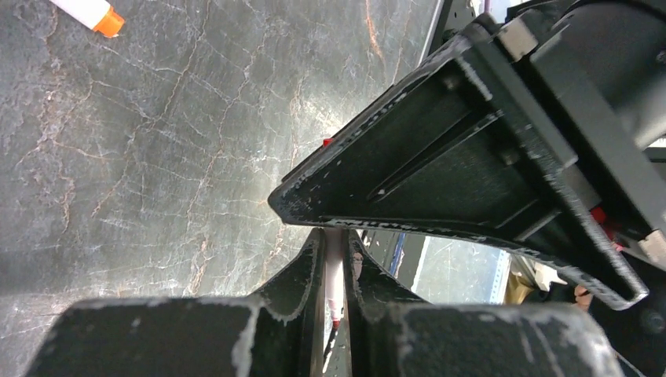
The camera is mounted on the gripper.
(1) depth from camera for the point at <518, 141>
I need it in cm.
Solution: Roughly 9.6 cm.
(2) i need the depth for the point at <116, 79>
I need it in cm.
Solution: Roughly 14.6 cm.
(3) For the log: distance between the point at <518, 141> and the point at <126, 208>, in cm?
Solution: Roughly 16.1 cm.
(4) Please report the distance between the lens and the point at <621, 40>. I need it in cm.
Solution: Roughly 10.6 cm.
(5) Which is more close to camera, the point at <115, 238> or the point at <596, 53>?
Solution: The point at <596, 53>.
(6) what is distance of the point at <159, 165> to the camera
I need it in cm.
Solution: Roughly 16.4 cm.
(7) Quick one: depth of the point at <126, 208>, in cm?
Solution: Roughly 15.4 cm.
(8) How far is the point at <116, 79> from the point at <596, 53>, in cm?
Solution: Roughly 18.3 cm.
